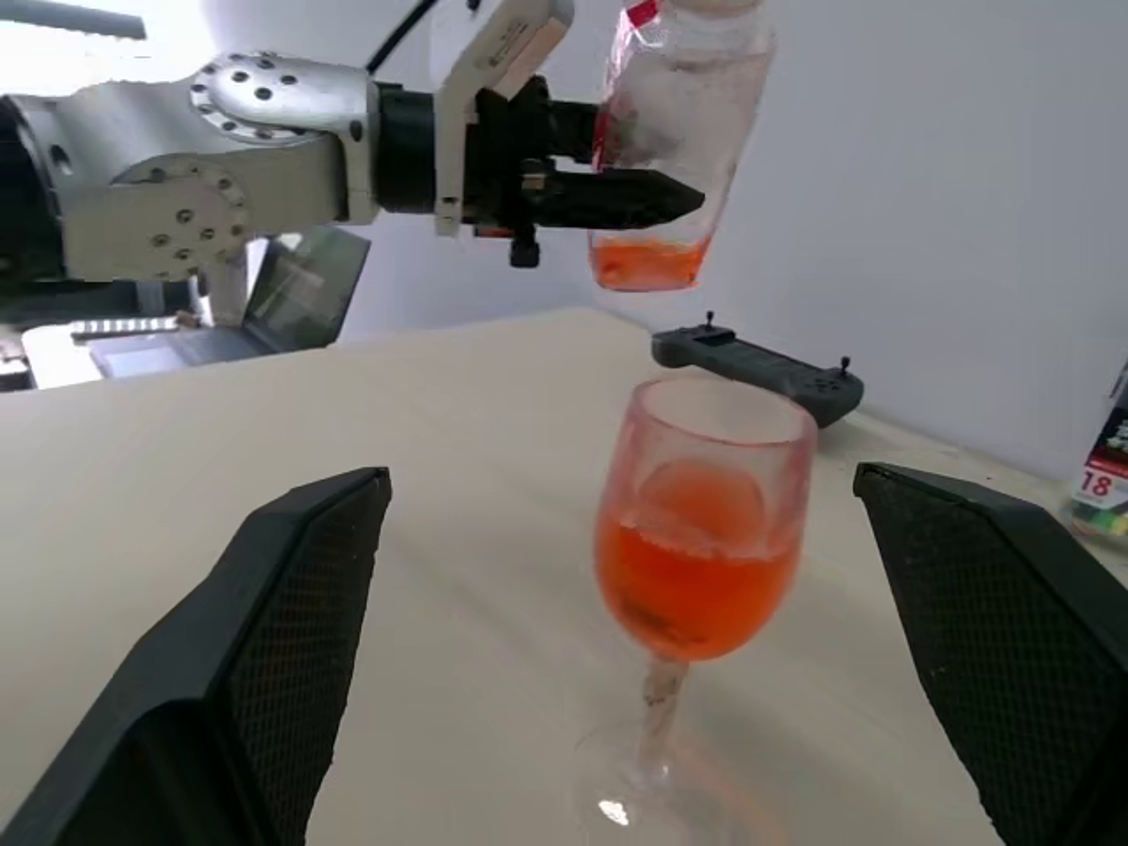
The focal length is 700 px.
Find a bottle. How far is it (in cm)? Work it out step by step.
Location: (679, 133)
Endpoints: (598, 130), (740, 154)
Apparent size = √((740 − 598)² + (154 − 130)²) = 144 px
Real size ≈ 6.2 cm
Depth = focal length × real size / apparent size = 700 × 6.2 / 144 = 30.1 cm
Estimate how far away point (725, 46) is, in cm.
26.4
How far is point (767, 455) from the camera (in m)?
0.210
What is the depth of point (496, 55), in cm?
24.4
